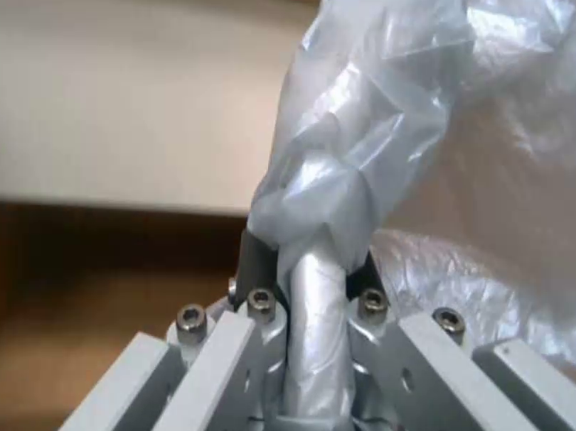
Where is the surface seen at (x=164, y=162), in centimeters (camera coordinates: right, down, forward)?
(-9.2, -2.9, 25.3)

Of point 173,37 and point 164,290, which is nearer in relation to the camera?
point 173,37

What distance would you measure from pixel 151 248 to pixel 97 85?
44.7 centimetres

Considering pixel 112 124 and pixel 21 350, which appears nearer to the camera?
pixel 112 124

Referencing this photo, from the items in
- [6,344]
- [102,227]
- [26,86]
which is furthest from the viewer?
[102,227]

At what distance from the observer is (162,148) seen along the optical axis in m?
0.25

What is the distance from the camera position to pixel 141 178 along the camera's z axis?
0.829 ft

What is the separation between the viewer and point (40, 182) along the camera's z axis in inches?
9.33

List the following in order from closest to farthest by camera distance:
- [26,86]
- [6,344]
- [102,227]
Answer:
1. [26,86]
2. [6,344]
3. [102,227]

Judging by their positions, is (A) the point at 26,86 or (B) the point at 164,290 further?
(B) the point at 164,290

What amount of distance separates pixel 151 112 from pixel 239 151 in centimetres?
6.6

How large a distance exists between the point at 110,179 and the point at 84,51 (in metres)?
0.07

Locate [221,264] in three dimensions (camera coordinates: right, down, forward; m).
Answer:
(-0.125, 0.069, 0.643)

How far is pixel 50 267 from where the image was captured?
545mm

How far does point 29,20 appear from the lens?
7.85 inches

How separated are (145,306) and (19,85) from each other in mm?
372

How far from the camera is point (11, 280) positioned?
1.548 feet

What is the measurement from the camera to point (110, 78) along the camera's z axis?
222mm

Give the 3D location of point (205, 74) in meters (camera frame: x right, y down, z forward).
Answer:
(-0.057, -0.073, 0.236)

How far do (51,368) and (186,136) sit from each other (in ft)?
1.16

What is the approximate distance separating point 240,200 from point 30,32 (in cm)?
16.2

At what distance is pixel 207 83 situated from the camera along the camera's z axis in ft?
0.78

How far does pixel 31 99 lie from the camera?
215 millimetres
